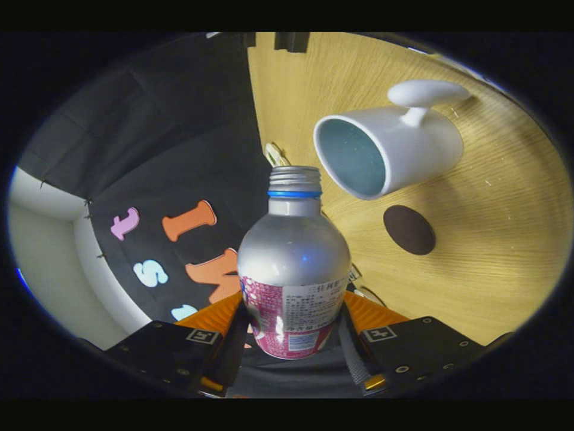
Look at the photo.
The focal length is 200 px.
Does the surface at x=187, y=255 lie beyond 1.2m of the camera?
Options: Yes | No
No

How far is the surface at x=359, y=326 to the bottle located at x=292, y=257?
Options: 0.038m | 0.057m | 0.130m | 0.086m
0.057m

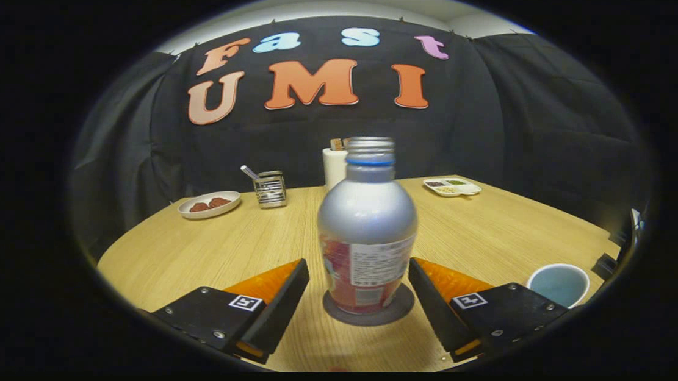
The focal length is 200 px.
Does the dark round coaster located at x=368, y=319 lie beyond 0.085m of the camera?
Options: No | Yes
Yes

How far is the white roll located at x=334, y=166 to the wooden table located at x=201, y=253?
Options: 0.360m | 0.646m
0.360m

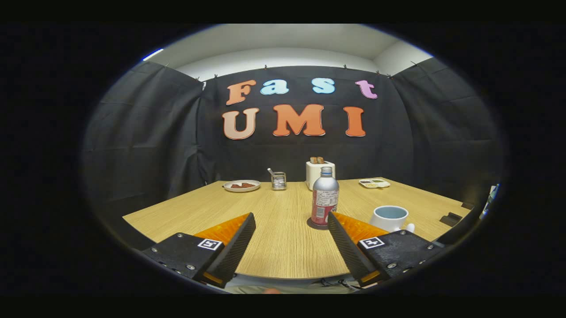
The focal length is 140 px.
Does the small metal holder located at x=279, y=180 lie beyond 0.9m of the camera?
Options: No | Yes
No

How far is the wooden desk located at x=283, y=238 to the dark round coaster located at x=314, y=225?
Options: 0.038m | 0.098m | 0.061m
0.098m

